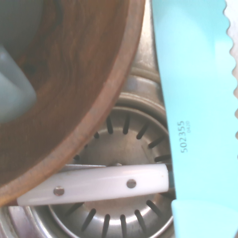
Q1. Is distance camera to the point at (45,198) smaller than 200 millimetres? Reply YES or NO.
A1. YES

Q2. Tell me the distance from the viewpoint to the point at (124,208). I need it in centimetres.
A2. Around 17.4 centimetres

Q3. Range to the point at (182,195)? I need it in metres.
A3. Around 0.161 metres

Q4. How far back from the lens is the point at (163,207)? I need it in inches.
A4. Around 6.8 inches

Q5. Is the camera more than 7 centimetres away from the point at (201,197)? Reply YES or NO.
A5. YES

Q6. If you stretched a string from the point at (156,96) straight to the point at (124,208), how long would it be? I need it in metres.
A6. Around 0.067 metres

